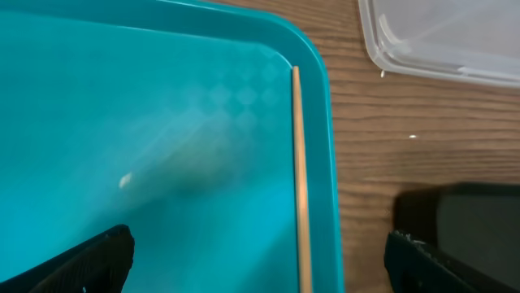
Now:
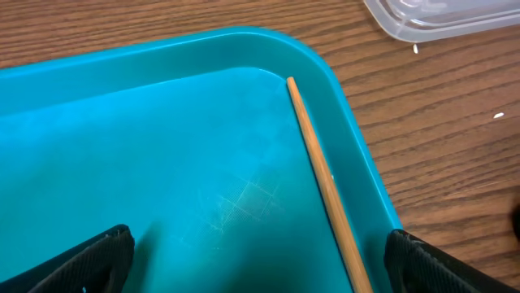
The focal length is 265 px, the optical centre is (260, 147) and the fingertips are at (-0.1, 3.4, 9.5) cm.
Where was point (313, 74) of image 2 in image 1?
[313, 71]
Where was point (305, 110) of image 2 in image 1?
[300, 95]
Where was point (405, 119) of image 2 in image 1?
[360, 121]
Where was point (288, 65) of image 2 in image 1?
[296, 56]
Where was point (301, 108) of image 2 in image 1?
[298, 93]
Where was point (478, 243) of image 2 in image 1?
[371, 210]
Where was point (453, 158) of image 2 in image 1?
[378, 155]
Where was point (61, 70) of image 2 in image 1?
out of view
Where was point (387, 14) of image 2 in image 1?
[374, 41]
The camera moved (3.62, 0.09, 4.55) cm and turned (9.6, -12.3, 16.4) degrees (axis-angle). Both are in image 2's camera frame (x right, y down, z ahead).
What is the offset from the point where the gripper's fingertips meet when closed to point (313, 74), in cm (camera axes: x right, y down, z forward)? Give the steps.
Match in image 1: (313, 71)
Lens distortion: small
Without the rotation = (313, 71) rotated by (-9.6, 12.3, -16.4) degrees = (353, 94)
Shift in x = 353 - 313 = 40 px
Pixels from centre = 353 - 260 = 93 px
Depth = (focal length * move right - pixels from centre * move ahead) / shift = (265 * 3.62 - 93 * 4.55) / 40 = (959.3 - 423.15) / 40 = 536.15 / 40 = 13.4 cm
Right of the camera = (x - centre x) * depth / focal length = (313 - 260) * 13.4 / 265 = 2.7 cm
Down from the camera = (y - centre y) * depth / focal length = (74 - 147) * 13.4 / 265 = -3.7 cm
Offset = (right, down, depth) - fingertips = (2.7, -3.7, 13.4) - (-0.1, 3.4, 9.5) = (2.8, -7.1, 3.9) cm
Between the fingers? no
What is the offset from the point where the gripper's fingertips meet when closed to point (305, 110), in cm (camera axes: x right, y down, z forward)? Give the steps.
Match in image 1: (300, 95)
Lens distortion: small
Without the rotation = (300, 95) rotated by (-9.6, 12.3, -16.4) degrees = (348, 120)
Shift in x = 348 - 305 = 43 px
Pixels from centre = 348 - 260 = 88 px
Depth = (focal length * move right - pixels from centre * move ahead) / shift = (265 * 3.62 - 88 * 4.55) / 43 = (959.3 - 400.4) / 43 = 558.9 / 43 = 13.0 cm
Right of the camera = (x - centre x) * depth / focal length = (305 - 260) * 13.0 / 265 = 2.2 cm
Down from the camera = (y - centre y) * depth / focal length = (110 - 147) * 13.0 / 265 = -1.8 cm
Offset = (right, down, depth) - fingertips = (2.2, -1.8, 13.0) - (-0.1, 3.4, 9.5) = (2.3, -5.2, 3.5) cm
Between the fingers? no
